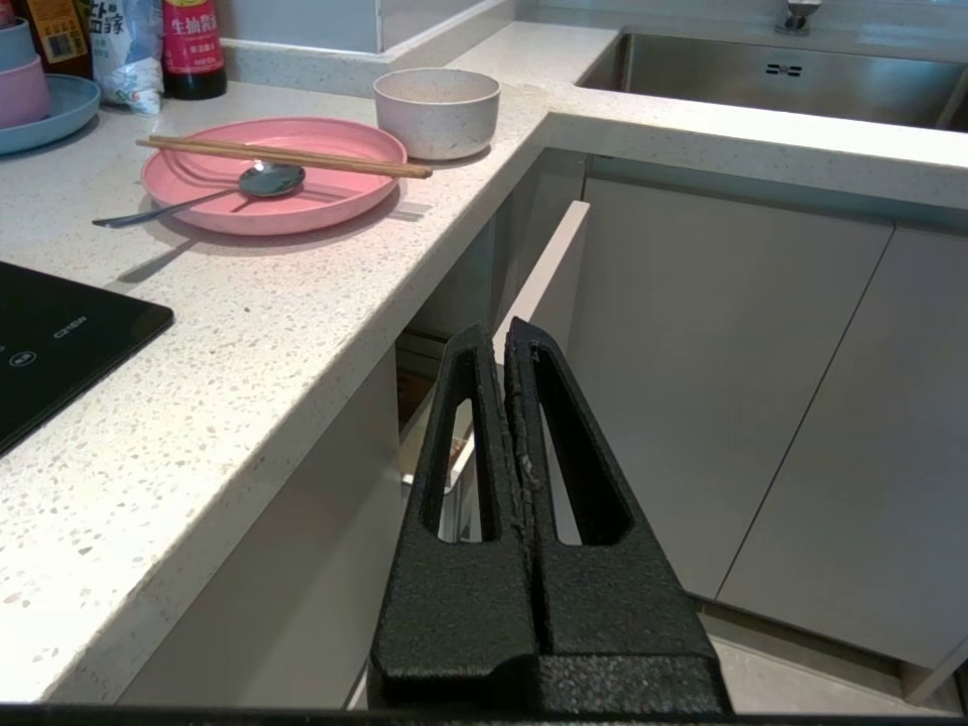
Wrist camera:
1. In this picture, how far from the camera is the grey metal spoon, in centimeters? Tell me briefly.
Looking through the camera, the grey metal spoon is about 49.2 centimeters away.
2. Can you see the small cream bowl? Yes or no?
yes
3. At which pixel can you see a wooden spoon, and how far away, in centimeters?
I can't find the wooden spoon in this picture.
